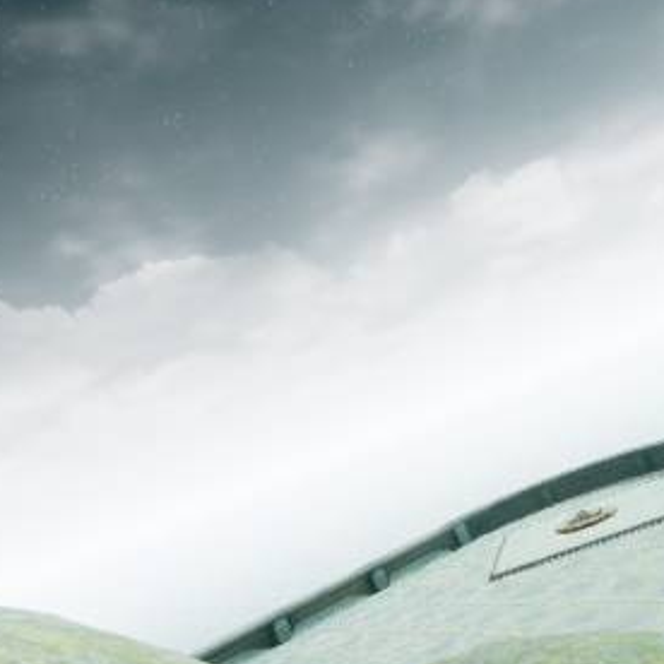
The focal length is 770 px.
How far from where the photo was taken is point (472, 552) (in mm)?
26164

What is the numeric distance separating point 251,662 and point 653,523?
12183 mm

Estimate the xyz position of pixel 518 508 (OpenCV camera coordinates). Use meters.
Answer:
(7.07, 6.60, 28.90)

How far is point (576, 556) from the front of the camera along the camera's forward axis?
65.7ft

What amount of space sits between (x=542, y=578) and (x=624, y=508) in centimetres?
492

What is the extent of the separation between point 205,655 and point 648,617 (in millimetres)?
13792

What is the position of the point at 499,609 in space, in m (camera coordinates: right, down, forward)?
(3.97, 6.47, 18.23)

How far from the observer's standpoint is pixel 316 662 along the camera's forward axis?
66.9ft

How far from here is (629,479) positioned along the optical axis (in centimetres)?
2743

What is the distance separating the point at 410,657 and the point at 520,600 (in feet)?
9.70

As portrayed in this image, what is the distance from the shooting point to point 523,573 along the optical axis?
67.5ft

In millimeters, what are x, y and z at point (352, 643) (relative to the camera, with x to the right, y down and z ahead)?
(634, 8166, 20803)

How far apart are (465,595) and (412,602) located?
2226 millimetres

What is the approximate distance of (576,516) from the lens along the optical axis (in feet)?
75.8

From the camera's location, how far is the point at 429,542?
27343 mm

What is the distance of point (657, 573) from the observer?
16022 mm

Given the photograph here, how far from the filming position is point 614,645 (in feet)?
39.1
